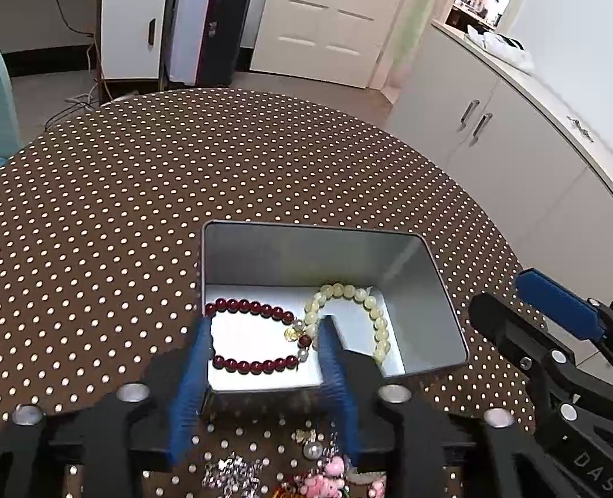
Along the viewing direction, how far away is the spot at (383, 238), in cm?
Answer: 23.2 centimeters or so.
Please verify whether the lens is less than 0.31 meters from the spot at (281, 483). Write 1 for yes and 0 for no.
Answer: 1
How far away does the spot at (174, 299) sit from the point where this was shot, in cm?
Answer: 22.8 centimeters from the camera.
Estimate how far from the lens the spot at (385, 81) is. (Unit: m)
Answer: Somewhere near 2.349 meters.
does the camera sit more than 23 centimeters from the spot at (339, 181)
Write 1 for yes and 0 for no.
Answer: 1
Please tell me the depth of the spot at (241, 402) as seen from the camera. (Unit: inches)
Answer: 6.2 inches.
